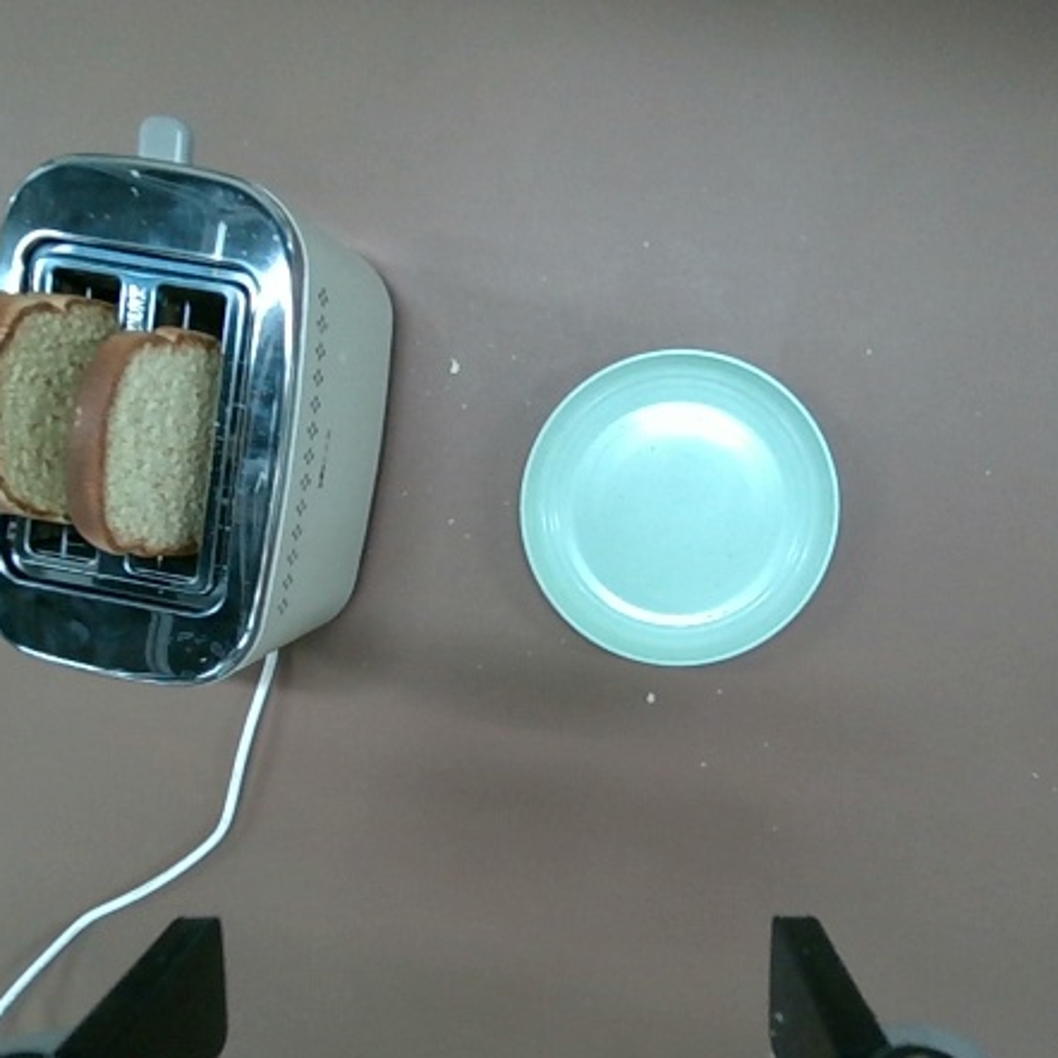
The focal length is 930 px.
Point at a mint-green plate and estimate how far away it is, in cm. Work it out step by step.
Pixel: (680, 479)
Opposite edges: (567, 620), (793, 395)
Size in the image = √((793 − 567)² + (620 − 395)²) = 319 px
Physical size ≈ 19.9 cm
Depth = focal length × physical size / size in the image = 930 × 19.9 / 319 = 58.0 cm
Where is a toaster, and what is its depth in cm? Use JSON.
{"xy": [185, 245], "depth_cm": 42.6}
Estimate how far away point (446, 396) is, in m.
0.607
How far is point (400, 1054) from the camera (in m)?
0.677
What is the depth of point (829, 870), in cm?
63.1
